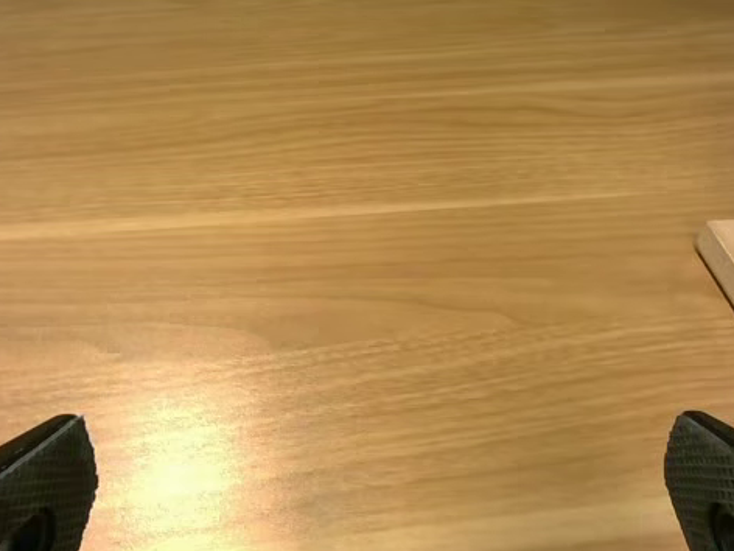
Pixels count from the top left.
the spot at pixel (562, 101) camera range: 38.2 centimetres
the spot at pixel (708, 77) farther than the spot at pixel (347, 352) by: 15.1 centimetres
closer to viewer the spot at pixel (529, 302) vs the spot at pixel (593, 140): the spot at pixel (529, 302)
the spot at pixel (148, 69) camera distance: 40.6 centimetres
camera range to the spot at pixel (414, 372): 24.6 centimetres
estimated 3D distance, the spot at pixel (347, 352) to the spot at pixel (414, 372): 2.9 centimetres
